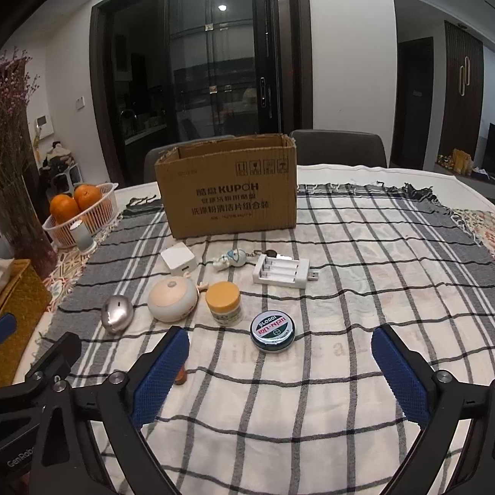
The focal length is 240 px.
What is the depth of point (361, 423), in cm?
17.5
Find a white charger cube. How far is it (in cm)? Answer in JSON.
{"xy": [180, 260], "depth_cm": 33.9}
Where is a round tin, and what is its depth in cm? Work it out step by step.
Pixel: (273, 329)
Edges: (250, 331), (294, 331)
Span in pixels = 294 - 250 = 44 px
Real span: about 4.8 cm
Distance from the camera = focal length * real span / span in pixels = 240 * 4.8 / 44 = 26.2 cm
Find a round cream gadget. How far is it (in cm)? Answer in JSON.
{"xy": [173, 298], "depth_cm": 26.8}
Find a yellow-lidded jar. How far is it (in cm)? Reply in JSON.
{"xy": [222, 298], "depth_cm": 25.6}
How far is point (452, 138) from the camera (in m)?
1.949
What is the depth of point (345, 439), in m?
0.164
